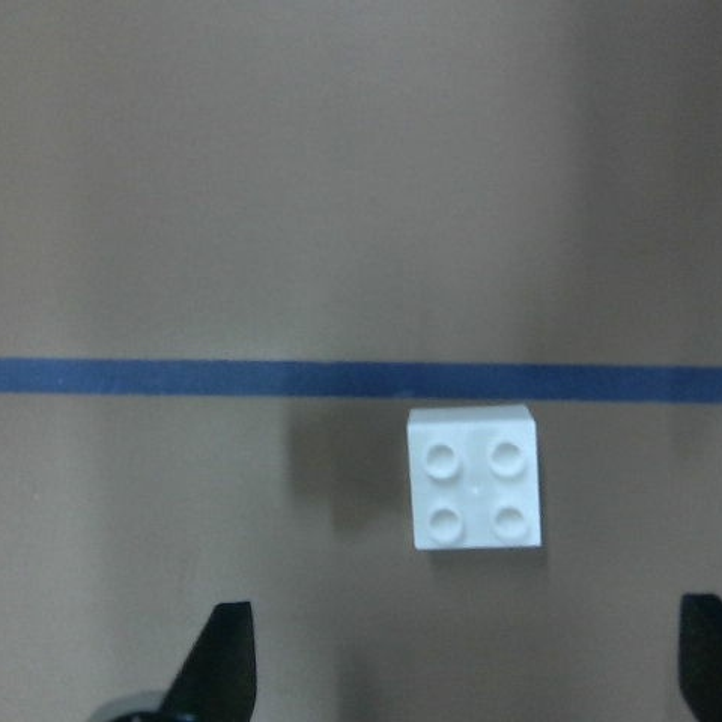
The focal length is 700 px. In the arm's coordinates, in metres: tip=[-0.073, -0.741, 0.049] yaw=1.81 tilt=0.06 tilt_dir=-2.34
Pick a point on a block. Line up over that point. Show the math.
Block: at (474, 498)
Where the gripper would land: (456, 551)
Error right in the picture: about 0.004 m
Error up in the picture: about 0.022 m
Picture right, in the arm's axes = (cos(yaw), sin(yaw)) = (cos(1.81), sin(1.81)) = (-0.237, 0.972)
Picture up, in the arm's axes = (-sin(yaw), cos(yaw)) = (-0.972, -0.237)
Move = error right * picture right + error up * picture up = 0.004 * (-0.237, 0.972) + 0.022 * (-0.972, -0.237) = (-0.022, -0.001) m
Goal = tip + move = (-0.073, -0.741) + (-0.022, -0.001) = (-0.095, -0.742) m
Distance to move = sqrt((-0.022)^2 + (-0.001)^2) = 0.022 m
Lined up before the move (within 0.02 m)? 0.022 >= 0.02, so no
